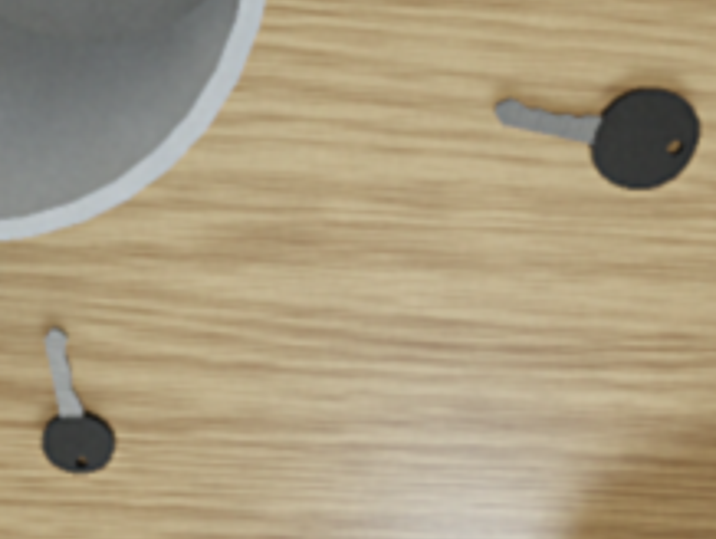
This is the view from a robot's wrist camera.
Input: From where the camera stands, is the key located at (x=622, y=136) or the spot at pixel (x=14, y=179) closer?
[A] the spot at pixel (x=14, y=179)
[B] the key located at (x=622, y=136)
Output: [A] the spot at pixel (x=14, y=179)
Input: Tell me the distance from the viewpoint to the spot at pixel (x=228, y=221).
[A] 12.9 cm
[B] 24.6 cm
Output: [B] 24.6 cm
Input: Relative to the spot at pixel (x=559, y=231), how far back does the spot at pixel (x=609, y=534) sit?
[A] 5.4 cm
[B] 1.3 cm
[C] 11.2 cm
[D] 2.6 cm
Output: [A] 5.4 cm
